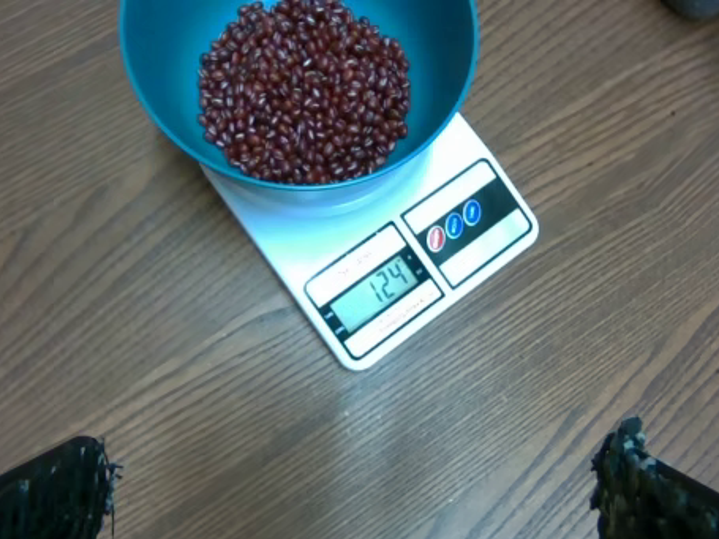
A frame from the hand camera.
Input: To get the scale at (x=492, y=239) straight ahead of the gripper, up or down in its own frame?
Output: Down
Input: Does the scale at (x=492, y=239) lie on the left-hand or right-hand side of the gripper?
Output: Right
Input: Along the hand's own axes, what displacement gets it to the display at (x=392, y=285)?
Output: 2.0 centimetres right / 6.1 centimetres down / 20.4 centimetres forward
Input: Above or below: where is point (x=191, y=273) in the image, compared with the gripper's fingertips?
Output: Above
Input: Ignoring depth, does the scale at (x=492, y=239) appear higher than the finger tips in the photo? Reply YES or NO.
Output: YES
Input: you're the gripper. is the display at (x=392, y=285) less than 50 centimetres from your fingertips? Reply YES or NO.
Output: YES
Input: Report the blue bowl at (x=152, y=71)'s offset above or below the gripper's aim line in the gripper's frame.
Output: 5.7 centimetres up
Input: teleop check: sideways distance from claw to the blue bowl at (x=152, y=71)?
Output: 9.9 centimetres left
